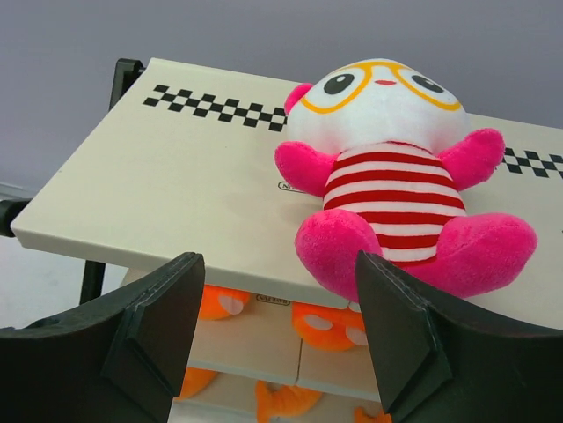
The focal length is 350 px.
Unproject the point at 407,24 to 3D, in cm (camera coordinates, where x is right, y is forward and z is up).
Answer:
(14.7, 39.3, 21.3)

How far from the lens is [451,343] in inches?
2.68

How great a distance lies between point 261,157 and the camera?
0.975 ft

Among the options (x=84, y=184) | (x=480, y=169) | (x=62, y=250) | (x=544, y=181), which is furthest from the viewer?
(x=544, y=181)

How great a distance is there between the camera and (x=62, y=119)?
617 mm

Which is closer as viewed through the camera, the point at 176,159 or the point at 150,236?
the point at 150,236

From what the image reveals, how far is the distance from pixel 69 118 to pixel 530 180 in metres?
0.688

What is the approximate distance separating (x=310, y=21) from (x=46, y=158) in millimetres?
608

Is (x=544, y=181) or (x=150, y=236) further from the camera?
(x=544, y=181)

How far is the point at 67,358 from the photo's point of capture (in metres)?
0.055

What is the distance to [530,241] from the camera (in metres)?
0.149

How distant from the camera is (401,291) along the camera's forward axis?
96 mm

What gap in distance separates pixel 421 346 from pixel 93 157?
27.4 cm

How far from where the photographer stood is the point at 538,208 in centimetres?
28.9

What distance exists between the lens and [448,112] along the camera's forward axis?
21.6 cm

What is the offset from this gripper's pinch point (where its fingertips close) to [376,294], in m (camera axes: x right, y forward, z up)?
(0.036, -0.030, -0.010)

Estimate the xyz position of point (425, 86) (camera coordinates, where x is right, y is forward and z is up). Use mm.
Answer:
(94, 223, 80)

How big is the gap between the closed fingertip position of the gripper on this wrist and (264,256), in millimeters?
82

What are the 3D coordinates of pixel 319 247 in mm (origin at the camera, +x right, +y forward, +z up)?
(19, 162, -17)

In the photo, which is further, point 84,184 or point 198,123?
point 198,123

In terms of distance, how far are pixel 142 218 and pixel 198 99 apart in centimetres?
15.5

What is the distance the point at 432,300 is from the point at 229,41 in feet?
1.475

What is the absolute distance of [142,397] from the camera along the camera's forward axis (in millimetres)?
84

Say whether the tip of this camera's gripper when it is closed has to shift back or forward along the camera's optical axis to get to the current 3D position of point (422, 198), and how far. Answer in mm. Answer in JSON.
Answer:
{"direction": "forward", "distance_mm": 38}

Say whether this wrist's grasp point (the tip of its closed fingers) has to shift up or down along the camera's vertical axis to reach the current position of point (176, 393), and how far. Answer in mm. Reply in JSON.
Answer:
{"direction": "down", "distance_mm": 42}

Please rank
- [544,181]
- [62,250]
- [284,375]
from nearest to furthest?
1. [62,250]
2. [544,181]
3. [284,375]

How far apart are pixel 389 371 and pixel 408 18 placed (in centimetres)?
40.4
